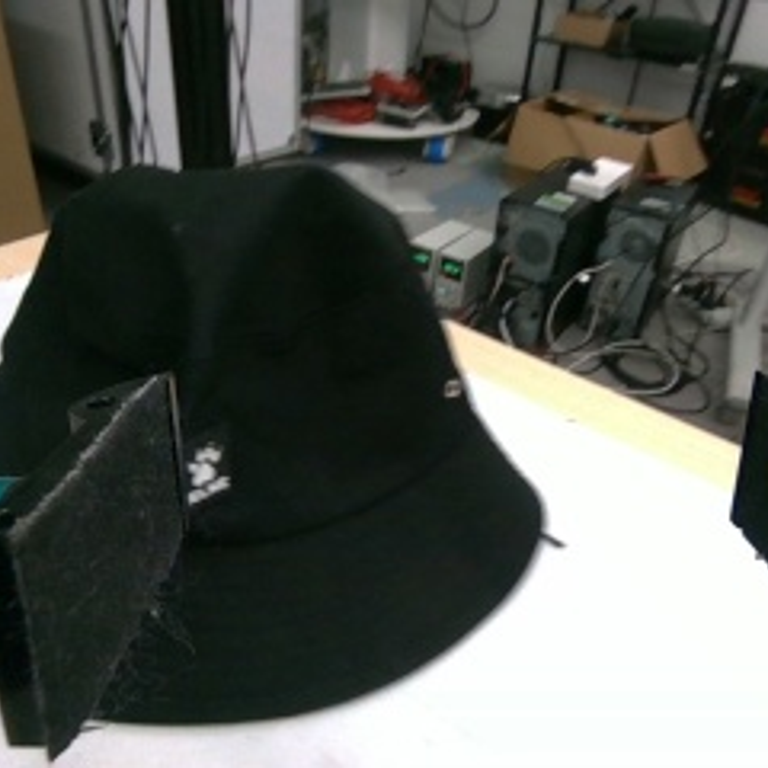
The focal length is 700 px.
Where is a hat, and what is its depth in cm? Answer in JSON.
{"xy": [228, 280], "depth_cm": 25.5}
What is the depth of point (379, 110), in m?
2.885
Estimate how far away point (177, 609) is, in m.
0.266
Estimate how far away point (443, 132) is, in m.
2.931
